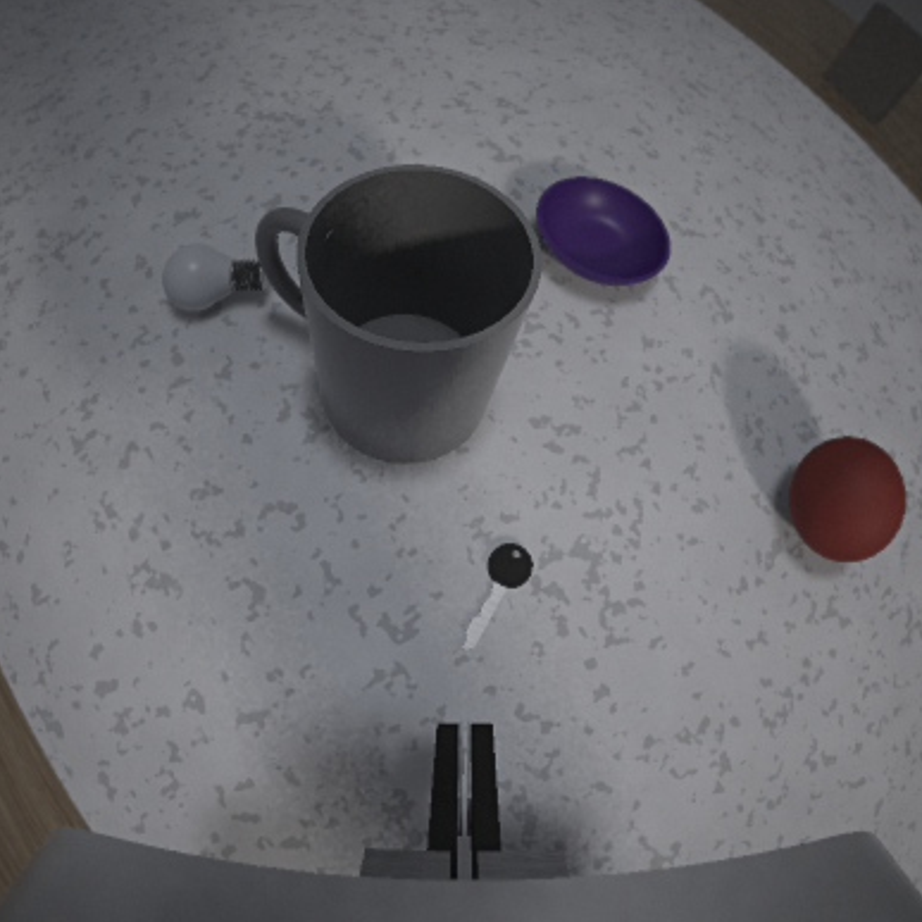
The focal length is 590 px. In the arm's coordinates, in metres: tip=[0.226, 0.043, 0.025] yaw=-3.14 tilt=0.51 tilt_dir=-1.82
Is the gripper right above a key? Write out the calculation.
Key: pixel (503, 580)
Spot straight below the gripper: (433, 709)
Gap right in the picture ≈ 0.031 m
Gap up in the picture ≈ 0.057 m
Picture right, in the arm's axes = (cos(yaw), sin(yaw)) = (cos(-3.14), sin(-3.14)) = (-1.000, -0.002)
Picture up, in the arm's axes = (-sin(yaw), cos(yaw)) = (0.002, -1.000)
Move = gap right × picture right + gap up × picture up = 0.031 × (-1.000, -0.002) + 0.057 × (0.002, -1.000) = (-0.031, -0.057) m
Goal = tip + move = (0.226, 0.043) + (-0.031, -0.057) = (0.195, -0.014) m
Length of the move = √((-0.031)² + (-0.057)²) = 0.065 m
Lined up (within 0.02 m)? 0.065 ≥ 0.02, so no
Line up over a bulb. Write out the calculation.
Bulb: pixel (208, 277)
Spot straight below the gripper: (433, 709)
Gap right in the picture ≈ -0.117 m
Gap up in the picture ≈ 0.193 m
Picture right, in the arm's axes = (cos(yaw), sin(yaw)) = (cos(-3.14), sin(-3.14)) = (-1.000, -0.002)
Picture up, in the arm's axes = (-sin(yaw), cos(yaw)) = (0.002, -1.000)
Move = gap right × picture right + gap up × picture up = -0.117 × (-1.000, -0.002) + 0.193 × (0.002, -1.000) = (0.117, -0.193) m
Goal = tip + move = (0.226, 0.043) + (0.117, -0.193) = (0.343, -0.150) m
Length of the move = √(0.117² + (-0.193)²) = 0.226 m
Lined up to begin with (within 0.02 m)? 0.226 ≥ 0.02, so no
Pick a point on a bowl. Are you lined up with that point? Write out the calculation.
Bowl: pixel (603, 232)
Spot straight below the gripper: (433, 709)
Gap right in the picture ≈ 0.095 m
Gap up in the picture ≈ 0.265 m
Picture right, in the arm's axes = (cos(yaw), sin(yaw)) = (cos(-3.14), sin(-3.14)) = (-1.000, -0.002)
Picture up, in the arm's axes = (-sin(yaw), cos(yaw)) = (0.002, -1.000)
Move = gap right × picture right + gap up × picture up = 0.095 × (-1.000, -0.002) + 0.265 × (0.002, -1.000) = (-0.094, -0.265) m
Goal = tip + move = (0.226, 0.043) + (-0.094, -0.265) = (0.132, -0.222) m
Length of the move = √((-0.094)² + (-0.265)²) = 0.281 m
Lined up (within 0.02 m)? 0.281 ≥ 0.02, so no
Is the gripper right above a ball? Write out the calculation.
Ball: pixel (846, 499)
Spot straight below the gripper: (433, 709)
Gap right in the picture ≈ 0.188 m
Gap up in the picture ≈ 0.088 m
Picture right, in the arm's axes = (cos(yaw), sin(yaw)) = (cos(-3.14), sin(-3.14)) = (-1.000, -0.002)
Picture up, in the arm's axes = (-sin(yaw), cos(yaw)) = (0.002, -1.000)
Move = gap right × picture right + gap up × picture up = 0.188 × (-1.000, -0.002) + 0.088 × (0.002, -1.000) = (-0.188, -0.088) m
Goal = tip + move = (0.226, 0.043) + (-0.188, -0.088) = (0.038, -0.045) m
Length of the move = √((-0.188)² + (-0.088)²) = 0.208 m
Lined up (within 0.02 m)? 0.208 ≥ 0.02, so no
